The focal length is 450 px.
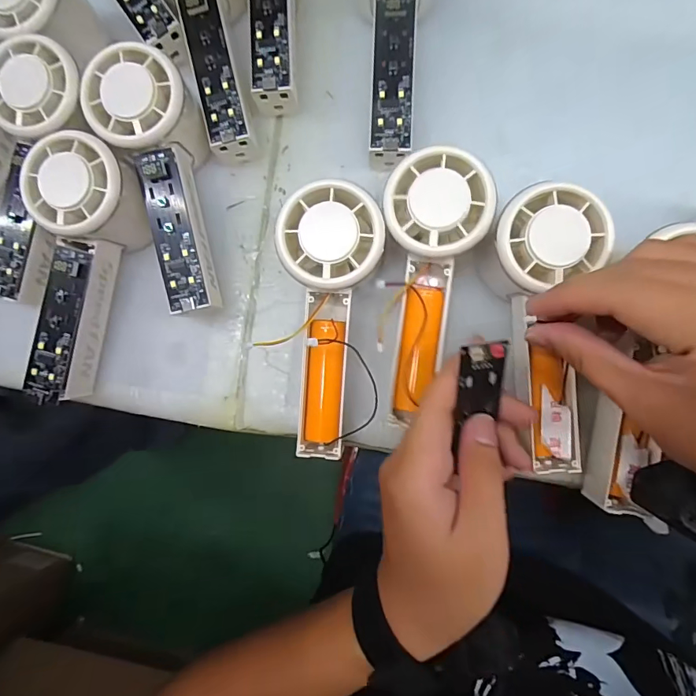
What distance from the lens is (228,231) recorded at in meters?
0.301

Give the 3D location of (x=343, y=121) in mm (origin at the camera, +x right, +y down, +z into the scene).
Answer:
(-3, -152, 303)

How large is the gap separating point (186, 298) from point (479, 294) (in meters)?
0.181

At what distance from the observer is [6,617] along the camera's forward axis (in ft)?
2.914

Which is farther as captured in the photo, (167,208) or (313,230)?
(167,208)

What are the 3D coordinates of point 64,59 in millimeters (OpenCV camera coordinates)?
(-160, -163, 254)

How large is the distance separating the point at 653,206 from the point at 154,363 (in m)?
0.329

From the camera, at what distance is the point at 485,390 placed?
22.5 cm

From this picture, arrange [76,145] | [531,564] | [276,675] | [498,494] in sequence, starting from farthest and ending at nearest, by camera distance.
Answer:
[531,564] > [276,675] > [76,145] > [498,494]

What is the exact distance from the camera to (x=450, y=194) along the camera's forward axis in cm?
23.1

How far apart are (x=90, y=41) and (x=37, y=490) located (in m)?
0.523

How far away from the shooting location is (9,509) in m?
0.530

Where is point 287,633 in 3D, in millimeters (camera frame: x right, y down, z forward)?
(-46, 218, 344)

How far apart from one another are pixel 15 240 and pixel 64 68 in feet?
0.339

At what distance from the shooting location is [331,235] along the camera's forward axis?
23.4cm

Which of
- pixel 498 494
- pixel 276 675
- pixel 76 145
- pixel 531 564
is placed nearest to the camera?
pixel 498 494

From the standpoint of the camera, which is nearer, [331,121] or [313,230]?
[313,230]

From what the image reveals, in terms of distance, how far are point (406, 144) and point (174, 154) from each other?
0.138 m

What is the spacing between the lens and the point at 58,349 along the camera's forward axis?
264 mm

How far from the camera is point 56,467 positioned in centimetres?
59.2

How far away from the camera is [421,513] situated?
0.210 metres

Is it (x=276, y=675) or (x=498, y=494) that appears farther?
(x=276, y=675)

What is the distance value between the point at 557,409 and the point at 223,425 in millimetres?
203
